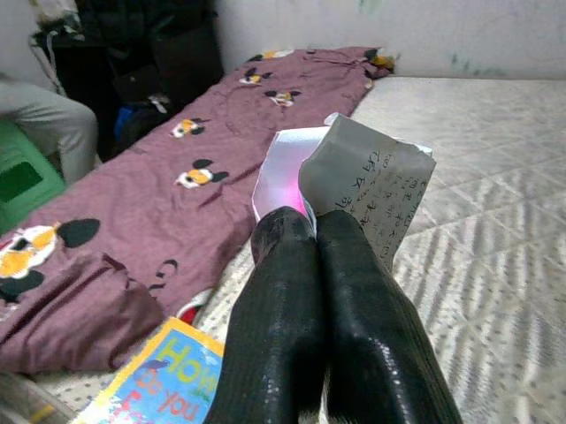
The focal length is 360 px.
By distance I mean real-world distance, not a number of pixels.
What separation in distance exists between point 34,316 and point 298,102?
0.90 meters

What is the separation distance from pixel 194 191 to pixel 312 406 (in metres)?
0.81

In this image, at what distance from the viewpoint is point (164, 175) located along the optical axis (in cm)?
92.3

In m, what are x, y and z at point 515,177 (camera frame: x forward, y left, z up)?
(0.726, -0.471, 0.065)

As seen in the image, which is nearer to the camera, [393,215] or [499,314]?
[393,215]

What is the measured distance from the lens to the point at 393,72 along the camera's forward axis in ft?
4.21

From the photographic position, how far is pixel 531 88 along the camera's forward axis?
3.371 feet

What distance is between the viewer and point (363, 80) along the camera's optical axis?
120.9 centimetres

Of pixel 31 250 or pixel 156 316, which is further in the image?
pixel 31 250

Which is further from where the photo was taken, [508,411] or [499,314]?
[499,314]

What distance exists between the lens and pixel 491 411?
40.7 centimetres

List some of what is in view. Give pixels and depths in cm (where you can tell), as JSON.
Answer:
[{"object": "green stool", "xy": [22, 185]}, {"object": "wrapper", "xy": [371, 190], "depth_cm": 12.3}]

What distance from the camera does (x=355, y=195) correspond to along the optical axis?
0.12 meters

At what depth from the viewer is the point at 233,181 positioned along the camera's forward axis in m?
0.84

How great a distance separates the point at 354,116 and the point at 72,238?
2.613 feet

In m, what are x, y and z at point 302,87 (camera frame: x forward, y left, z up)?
(1.216, -0.069, 0.412)

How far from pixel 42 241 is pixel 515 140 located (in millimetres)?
1078

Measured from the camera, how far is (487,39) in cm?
109.4
